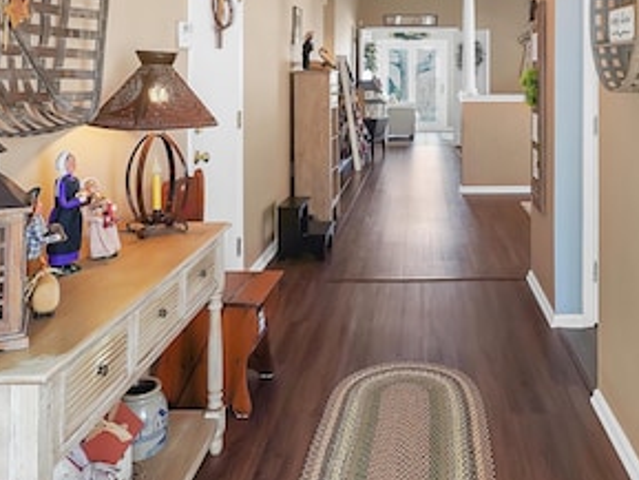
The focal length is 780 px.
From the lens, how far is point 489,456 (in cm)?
280

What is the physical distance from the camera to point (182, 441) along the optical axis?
2792mm

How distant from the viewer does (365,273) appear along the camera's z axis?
5490 mm

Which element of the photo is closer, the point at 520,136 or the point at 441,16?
the point at 520,136

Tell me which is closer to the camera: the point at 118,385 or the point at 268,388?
the point at 118,385

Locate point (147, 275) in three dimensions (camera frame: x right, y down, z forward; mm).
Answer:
(-464, 93, 2268)

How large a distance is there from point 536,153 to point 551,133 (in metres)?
0.45

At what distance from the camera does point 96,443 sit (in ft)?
7.53

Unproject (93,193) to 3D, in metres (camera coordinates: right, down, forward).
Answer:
(-0.66, -0.15, 2.47)

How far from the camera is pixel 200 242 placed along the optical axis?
107 inches

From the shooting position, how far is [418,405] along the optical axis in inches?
128

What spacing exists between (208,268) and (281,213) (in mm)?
3239

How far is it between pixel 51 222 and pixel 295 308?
2552 millimetres

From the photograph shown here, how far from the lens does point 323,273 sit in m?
5.53

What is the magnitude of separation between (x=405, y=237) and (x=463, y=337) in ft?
8.43

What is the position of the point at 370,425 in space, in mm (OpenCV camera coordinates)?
(208, 720, 3097)

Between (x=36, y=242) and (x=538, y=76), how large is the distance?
3.20m

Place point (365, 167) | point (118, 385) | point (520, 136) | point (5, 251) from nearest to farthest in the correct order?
point (5, 251) < point (118, 385) < point (520, 136) < point (365, 167)

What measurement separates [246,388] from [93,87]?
138 centimetres

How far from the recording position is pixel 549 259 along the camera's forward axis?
4339 mm

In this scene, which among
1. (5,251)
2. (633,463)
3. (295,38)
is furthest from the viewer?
(295,38)

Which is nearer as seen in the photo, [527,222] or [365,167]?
[527,222]

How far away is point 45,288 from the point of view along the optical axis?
1.85 metres
